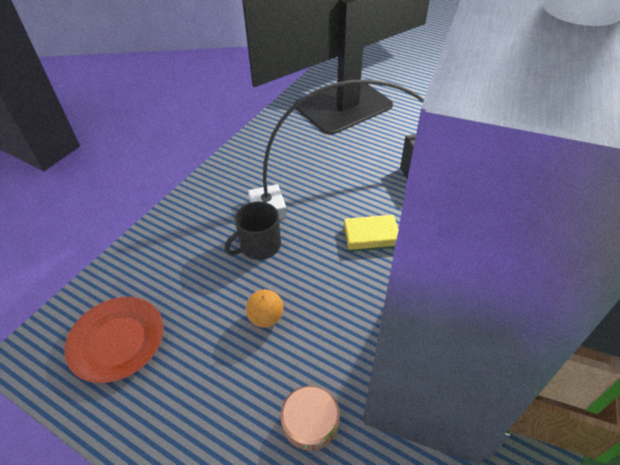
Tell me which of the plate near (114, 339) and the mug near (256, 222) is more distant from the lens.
mug
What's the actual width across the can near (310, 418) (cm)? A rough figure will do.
8
